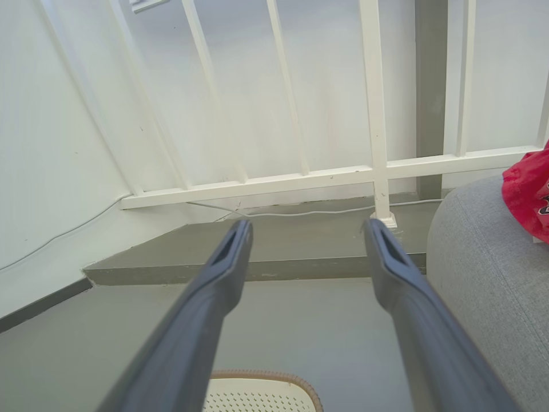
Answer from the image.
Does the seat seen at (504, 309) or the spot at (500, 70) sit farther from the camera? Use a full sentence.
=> Between the seat seen at (504, 309) and the spot at (500, 70), the one lying at greater depth is the spot at (500, 70).
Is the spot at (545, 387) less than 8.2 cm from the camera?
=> no
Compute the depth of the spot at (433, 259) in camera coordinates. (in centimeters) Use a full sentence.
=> The z-distance from the camera to the spot at (433, 259) is 47.3 cm.
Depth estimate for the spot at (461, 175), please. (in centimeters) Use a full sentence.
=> The range from the camera to the spot at (461, 175) is 87.9 cm.
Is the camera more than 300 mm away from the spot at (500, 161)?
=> yes
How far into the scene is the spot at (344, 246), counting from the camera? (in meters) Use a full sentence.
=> From the lens, the spot at (344, 246) is about 0.777 m away.
